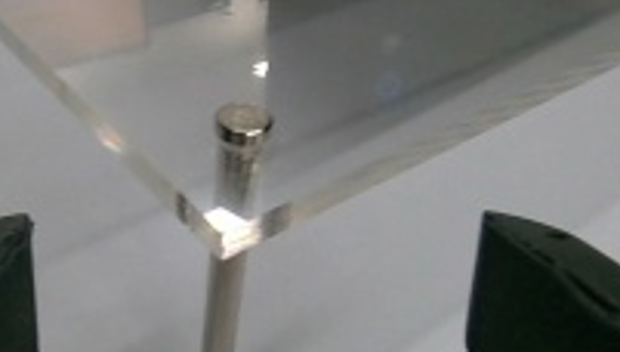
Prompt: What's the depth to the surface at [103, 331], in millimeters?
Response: It's roughly 134 millimeters from the lens.

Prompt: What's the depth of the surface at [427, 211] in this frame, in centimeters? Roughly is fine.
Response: The camera is 19 centimeters from the surface at [427, 211].

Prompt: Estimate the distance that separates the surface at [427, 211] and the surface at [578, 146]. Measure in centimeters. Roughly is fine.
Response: Approximately 7 centimeters.

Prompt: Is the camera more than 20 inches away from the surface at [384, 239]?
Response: nope

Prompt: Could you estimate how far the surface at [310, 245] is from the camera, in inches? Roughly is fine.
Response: Roughly 7 inches from the viewpoint.

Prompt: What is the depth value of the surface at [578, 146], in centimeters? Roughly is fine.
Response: That's 23 centimeters.

